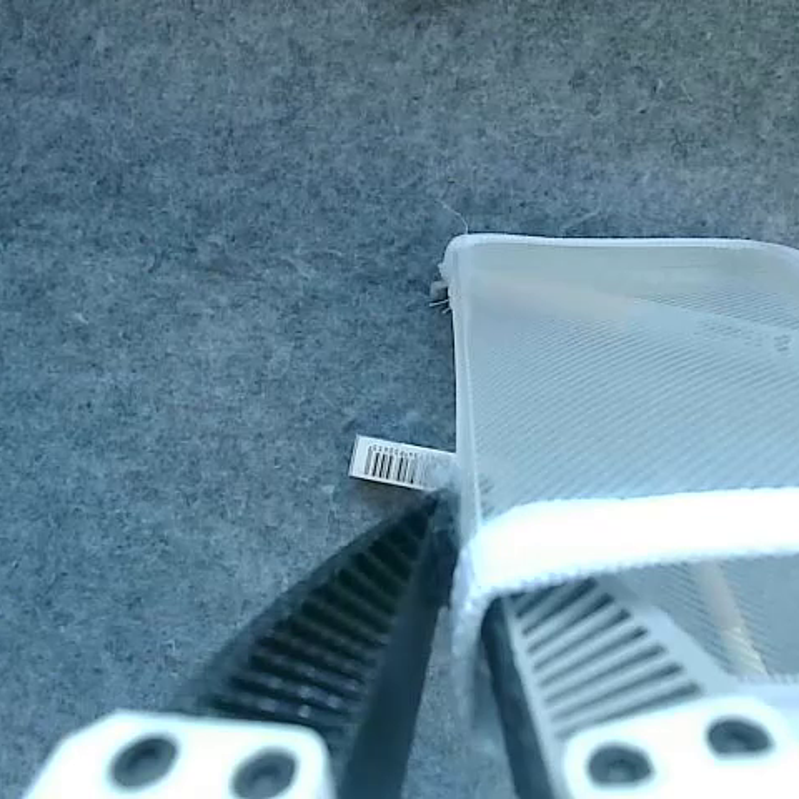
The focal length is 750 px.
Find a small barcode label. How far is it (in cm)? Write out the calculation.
Pixel: (382, 461)
Endpoints: (397, 485), (405, 444)
Size in pixels = sqrt((405 - 397)^2 + (485 - 444)^2) = 42 px
True size: about 1.5 cm
Depth = focal length * true size / size in pixels = 750 * 1.5 / 42 = 26.8 cm
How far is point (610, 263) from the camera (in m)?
0.283
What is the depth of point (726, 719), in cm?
7.7
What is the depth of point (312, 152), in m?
0.291
